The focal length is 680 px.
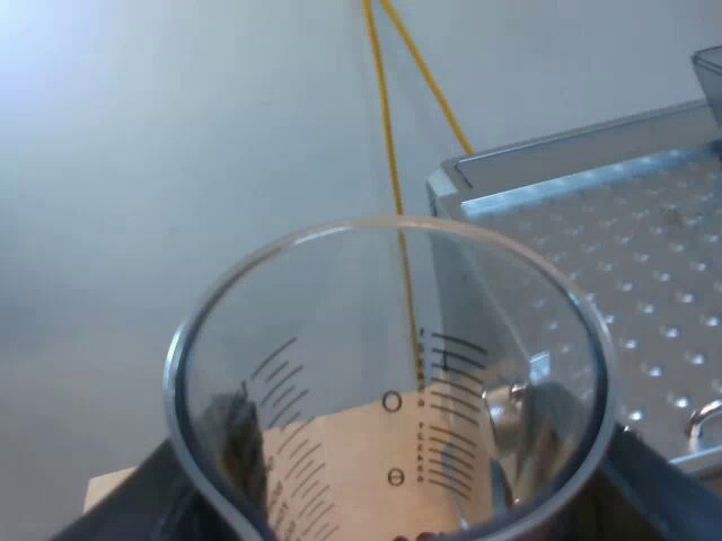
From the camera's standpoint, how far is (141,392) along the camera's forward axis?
124.7 cm

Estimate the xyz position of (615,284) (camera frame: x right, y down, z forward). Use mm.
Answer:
(111, -1, 311)

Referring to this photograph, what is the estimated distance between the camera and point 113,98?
0.974 metres

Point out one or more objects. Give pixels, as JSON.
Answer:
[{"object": "clear measuring glass", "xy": [389, 372]}]

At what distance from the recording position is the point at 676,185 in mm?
375

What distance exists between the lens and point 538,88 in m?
1.079

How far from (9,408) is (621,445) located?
4.358 feet

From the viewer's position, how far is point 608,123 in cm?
44.9

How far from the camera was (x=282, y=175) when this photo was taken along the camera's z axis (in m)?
1.068

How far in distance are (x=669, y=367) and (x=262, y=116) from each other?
2.809 feet

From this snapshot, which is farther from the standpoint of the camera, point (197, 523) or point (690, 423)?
point (690, 423)

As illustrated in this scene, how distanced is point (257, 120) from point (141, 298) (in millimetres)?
363

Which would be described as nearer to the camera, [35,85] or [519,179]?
[519,179]

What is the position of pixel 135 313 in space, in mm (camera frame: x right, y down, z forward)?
(-394, 44, 1158)

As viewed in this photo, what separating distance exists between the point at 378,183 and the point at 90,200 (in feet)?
1.447

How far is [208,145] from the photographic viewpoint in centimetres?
103.2

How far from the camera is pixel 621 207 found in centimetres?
36.6

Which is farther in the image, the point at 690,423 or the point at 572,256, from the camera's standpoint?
the point at 572,256
